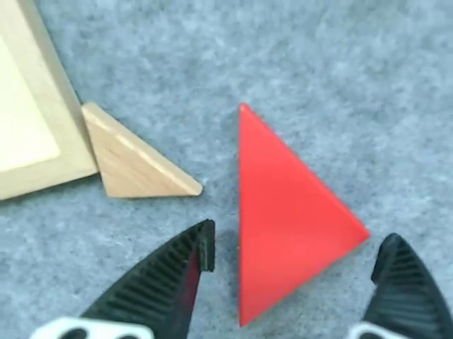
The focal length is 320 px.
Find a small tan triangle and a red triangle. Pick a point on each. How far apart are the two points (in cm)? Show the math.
Small tan triangle: at (134, 169), depth ≈ 11.1 cm
Red triangle: at (298, 229), depth ≈ 11.7 cm
Offset in the image plane ≈ 6.2 cm
Depth offset = 11.7 − 11.1 = 0.6 cm
Distance = √(offset in the image plane² + depth offset²) = √(6.2² + 0.6²) = 6.2 cm
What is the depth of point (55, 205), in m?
0.129
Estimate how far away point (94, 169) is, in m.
0.113
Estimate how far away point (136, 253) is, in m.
0.135
